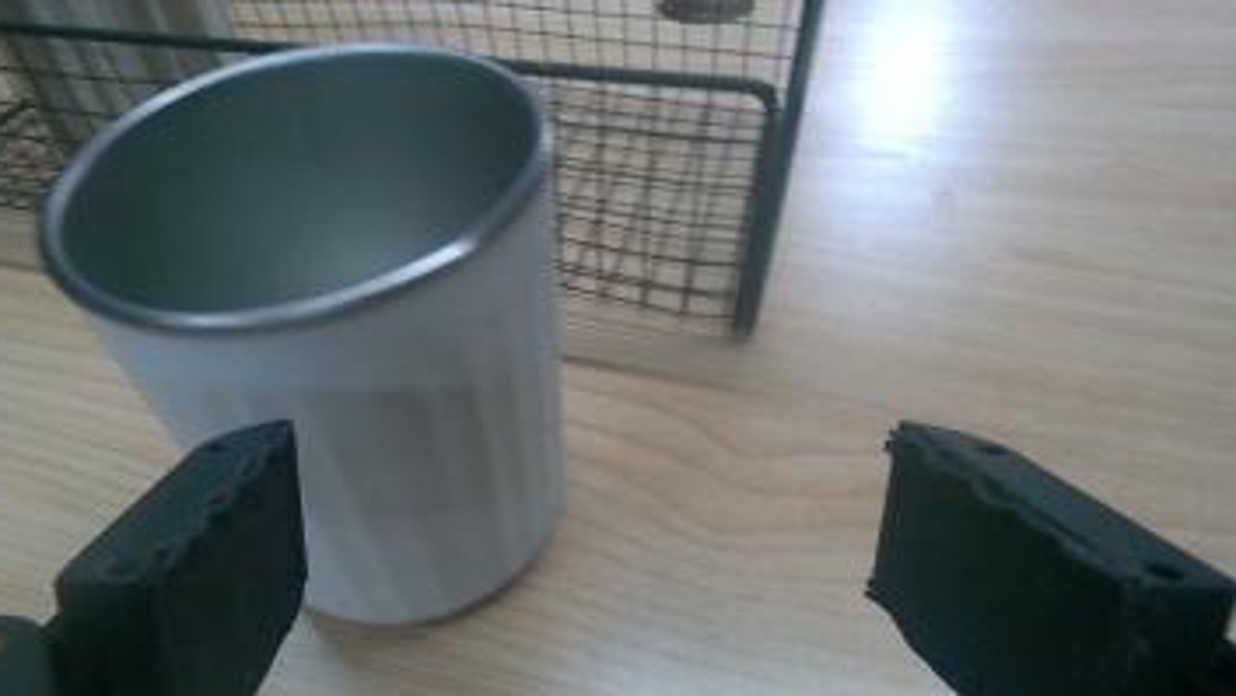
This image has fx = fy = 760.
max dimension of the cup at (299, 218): 12 centimetres
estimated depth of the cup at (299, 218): 18 centimetres
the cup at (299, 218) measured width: 7 centimetres
